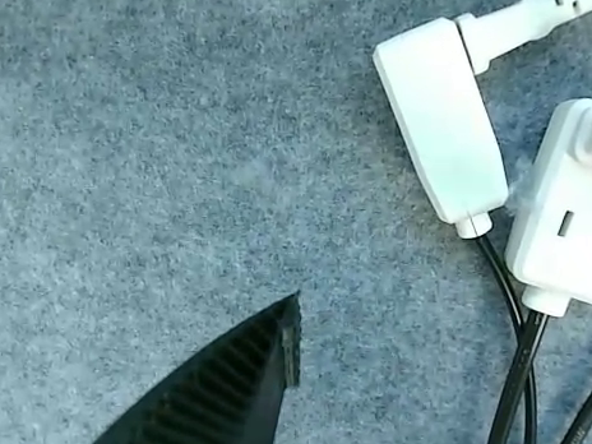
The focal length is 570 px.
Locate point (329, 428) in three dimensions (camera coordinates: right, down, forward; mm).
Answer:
(12, 74, 206)

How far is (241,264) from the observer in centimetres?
20.5

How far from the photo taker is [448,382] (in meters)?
0.192

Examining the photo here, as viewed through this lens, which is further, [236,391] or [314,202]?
[314,202]

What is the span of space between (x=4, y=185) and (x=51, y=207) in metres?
0.021

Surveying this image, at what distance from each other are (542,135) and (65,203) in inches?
6.60

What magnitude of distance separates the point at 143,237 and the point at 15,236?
5.3 centimetres

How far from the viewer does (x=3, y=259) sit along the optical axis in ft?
0.754

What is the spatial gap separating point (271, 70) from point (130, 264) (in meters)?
0.088

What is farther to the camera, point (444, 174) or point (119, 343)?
point (119, 343)

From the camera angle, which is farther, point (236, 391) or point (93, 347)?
point (93, 347)

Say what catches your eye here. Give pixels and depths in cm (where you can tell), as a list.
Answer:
- black cord (530, 415)
- white connector (540, 5): 15.1 cm

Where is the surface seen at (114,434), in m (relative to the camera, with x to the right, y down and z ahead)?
(-0.028, 0.033, 0.090)

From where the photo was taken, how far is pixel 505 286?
0.176 meters

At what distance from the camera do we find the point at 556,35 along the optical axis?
0.546 ft

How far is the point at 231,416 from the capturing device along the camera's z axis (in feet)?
0.322

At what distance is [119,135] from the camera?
209 mm

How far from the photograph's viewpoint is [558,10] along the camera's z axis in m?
0.151
